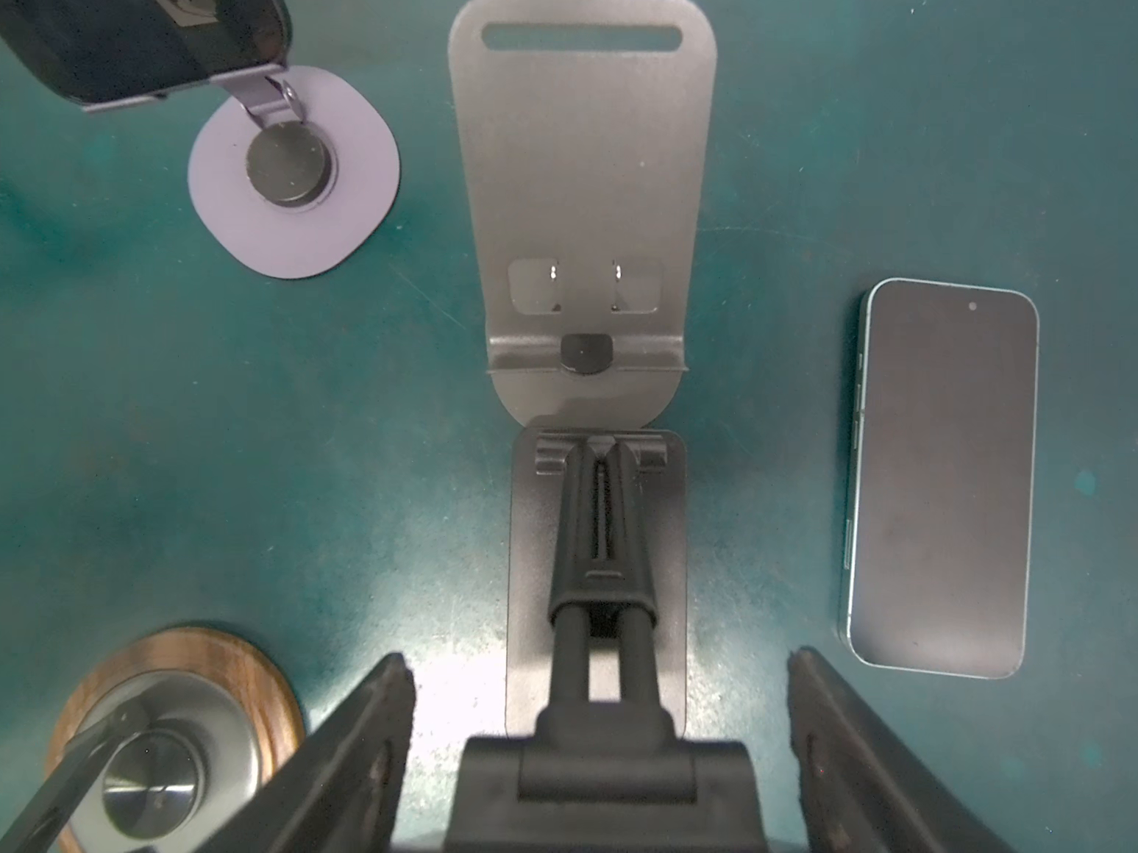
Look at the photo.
Tell me the width of the dark-screened phone in the real world. Answer in mm. 77 mm
Which is at a greater distance from the camera, the phone stand or the dark-screened phone? The dark-screened phone
